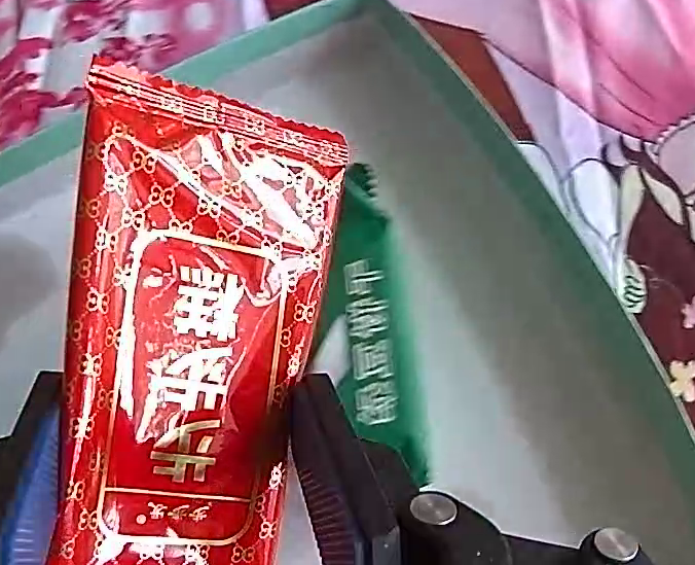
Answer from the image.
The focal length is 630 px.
(1) depth of the spot at (x=192, y=83)
(in mm) Number only.
Solution: 205
(2) Which object has the greater depth, the spot at (x=567, y=102) or the spot at (x=476, y=389)?
Solution: spot at (x=567, y=102)
(3) Order the spot at (x=606, y=37) and the spot at (x=459, y=102) by distance to the camera: which is closest?
Solution: spot at (x=459, y=102)
